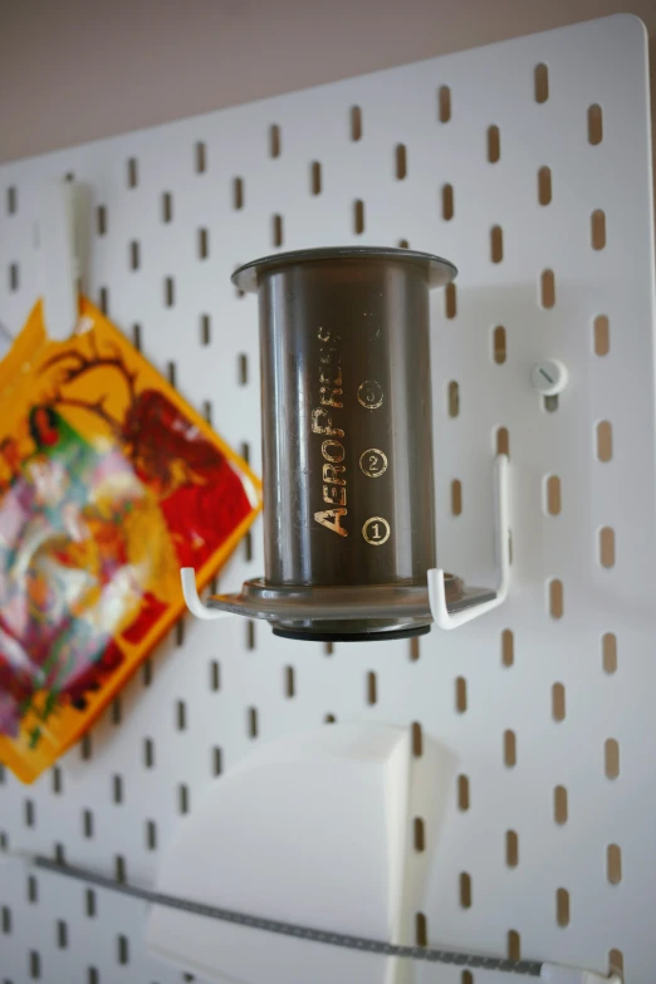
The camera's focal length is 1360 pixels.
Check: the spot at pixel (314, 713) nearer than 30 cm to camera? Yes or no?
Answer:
No.
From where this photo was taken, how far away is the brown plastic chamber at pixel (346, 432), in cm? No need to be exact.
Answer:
Approx. 46 cm.
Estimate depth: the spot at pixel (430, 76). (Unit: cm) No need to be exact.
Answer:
Approx. 55 cm.
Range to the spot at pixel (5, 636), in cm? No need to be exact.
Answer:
Approx. 64 cm.
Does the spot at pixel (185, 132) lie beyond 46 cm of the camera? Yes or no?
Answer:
Yes.
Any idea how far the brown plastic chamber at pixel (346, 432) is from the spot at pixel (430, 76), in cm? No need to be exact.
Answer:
Approx. 17 cm.
